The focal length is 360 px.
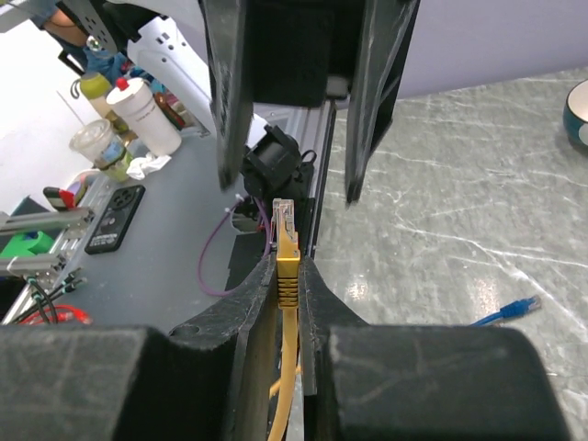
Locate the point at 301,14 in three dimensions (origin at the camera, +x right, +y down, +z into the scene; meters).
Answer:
(0.001, -0.093, 0.164)

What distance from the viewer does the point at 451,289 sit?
44.0 centimetres

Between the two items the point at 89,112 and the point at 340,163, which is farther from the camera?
the point at 89,112

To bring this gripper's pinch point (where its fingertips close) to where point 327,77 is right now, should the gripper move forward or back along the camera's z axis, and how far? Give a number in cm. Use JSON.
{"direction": "forward", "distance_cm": 3.5}

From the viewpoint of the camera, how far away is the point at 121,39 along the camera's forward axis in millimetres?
424

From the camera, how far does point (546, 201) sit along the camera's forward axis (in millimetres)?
472

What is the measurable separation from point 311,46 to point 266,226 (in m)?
0.422

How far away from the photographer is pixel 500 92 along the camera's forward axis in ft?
2.053

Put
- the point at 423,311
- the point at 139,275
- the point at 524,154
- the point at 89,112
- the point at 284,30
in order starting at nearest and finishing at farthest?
the point at 284,30 → the point at 423,311 → the point at 524,154 → the point at 139,275 → the point at 89,112

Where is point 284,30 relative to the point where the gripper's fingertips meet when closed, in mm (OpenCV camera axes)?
(-2, -106, 19)

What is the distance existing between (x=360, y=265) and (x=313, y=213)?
122 millimetres

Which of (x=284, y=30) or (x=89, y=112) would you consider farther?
(x=89, y=112)

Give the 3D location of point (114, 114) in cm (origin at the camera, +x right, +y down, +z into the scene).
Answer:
(-46.6, -26.0, 89.7)

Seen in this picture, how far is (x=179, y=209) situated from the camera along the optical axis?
0.700m

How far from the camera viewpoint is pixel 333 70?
0.183m

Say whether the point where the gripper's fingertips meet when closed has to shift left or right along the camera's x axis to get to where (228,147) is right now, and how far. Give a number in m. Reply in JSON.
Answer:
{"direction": "left", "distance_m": 0.021}

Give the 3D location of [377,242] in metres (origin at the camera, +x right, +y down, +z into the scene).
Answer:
(0.109, 0.034, 0.518)

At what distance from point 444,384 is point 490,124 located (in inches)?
25.70

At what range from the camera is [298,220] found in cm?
57.4

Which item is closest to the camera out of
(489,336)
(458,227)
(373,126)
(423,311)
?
(489,336)

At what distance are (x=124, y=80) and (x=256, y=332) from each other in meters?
0.819

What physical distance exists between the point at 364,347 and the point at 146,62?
49.5 centimetres

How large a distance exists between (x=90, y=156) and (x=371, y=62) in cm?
79.7

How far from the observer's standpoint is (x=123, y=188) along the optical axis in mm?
792

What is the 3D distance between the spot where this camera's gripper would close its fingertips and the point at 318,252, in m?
0.394

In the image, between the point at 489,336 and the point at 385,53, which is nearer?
the point at 489,336

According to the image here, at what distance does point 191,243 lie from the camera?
632mm
